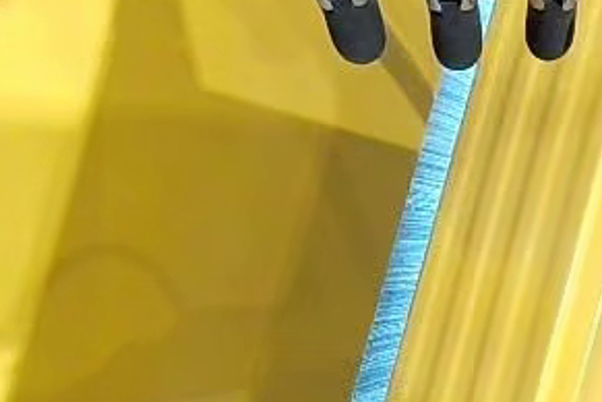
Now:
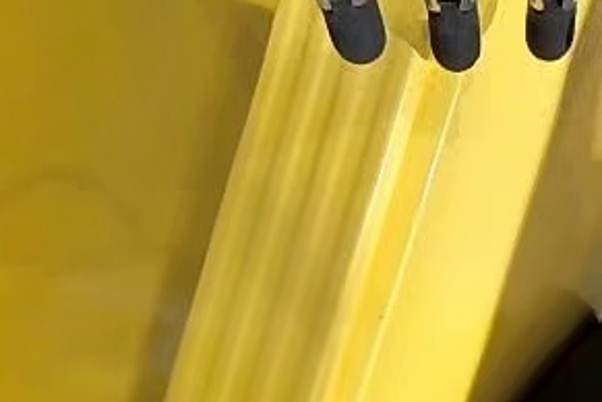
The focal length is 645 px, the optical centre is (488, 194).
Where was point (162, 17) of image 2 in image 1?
[262, 150]
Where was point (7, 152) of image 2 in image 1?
[125, 290]
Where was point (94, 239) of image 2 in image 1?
[194, 365]
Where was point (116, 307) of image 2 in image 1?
out of view
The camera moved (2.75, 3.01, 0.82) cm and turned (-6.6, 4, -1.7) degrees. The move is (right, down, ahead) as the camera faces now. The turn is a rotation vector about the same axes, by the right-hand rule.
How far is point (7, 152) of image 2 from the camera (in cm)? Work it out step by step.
In image 1: (125, 290)
Lens distortion: small
With the camera's turn undone = (125, 290) rotated by (6.6, -4, 1.7) degrees = (65, 206)
Parallax in x = 65 - 7 = 58 px
Pixels from centre = 65 - 488 = -423 px
Depth = (focal length · move right - pixels from centre · move ahead) / parallax = (645 · 2.75 - (-423) · 0.82) / 58 = (1773.75 - (-346.86)) / 58 = 2120.61 / 58 = 36.6 cm
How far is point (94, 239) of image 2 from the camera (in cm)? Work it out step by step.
In image 1: (194, 365)
Lens distortion: small
With the camera's turn undone = (194, 365) rotated by (6.6, -4, 1.7) degrees = (141, 283)
Parallax in x = 141 - 94 = 47 px
Pixels from centre = 141 - 488 = -347 px
Depth = (focal length · move right - pixels from centre · move ahead) / parallax = (645 · 2.75 - (-347) · 0.82) / 47 = (1773.75 - (-284.54)) / 47 = 2058.29 / 47 = 43.8 cm
